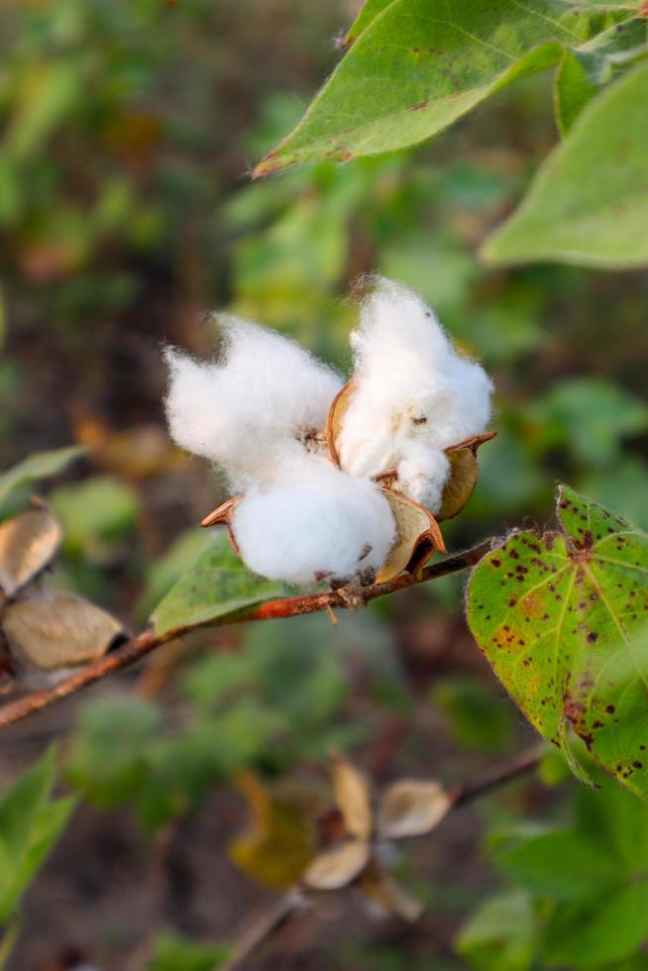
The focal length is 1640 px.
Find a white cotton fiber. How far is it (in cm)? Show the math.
Location: (408, 390)
Edge pixels: (400, 285), (412, 495)
Size in the image = √((412 − 400)² + (495 − 285)²) = 210 px
True size ≈ 4.3 cm
Distance = focal length × true size ÷ size in the image = 1640 × 4.3 ÷ 210 = 33.6 cm
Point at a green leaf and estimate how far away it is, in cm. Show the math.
Location: (213, 591)
Edge pixels: (152, 616), (284, 584)
Size in the image = √((284 − 152)² + (616 − 584)²) = 136 px
True size ≈ 2.9 cm
Distance = focal length × true size ÷ size in the image = 1640 × 2.9 ÷ 136 = 35.0 cm
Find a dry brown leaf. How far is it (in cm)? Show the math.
Location: (272, 834)
Edge pixels: (249, 769), (280, 889)
Size in the image = √((280 − 249)² + (889 − 769)²) = 124 px
True size ≈ 4.2 cm
Distance = focal length × true size ÷ size in the image = 1640 × 4.2 ÷ 124 = 55.5 cm
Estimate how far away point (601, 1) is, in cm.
31.9
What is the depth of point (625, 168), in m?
0.229
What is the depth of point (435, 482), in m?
0.325
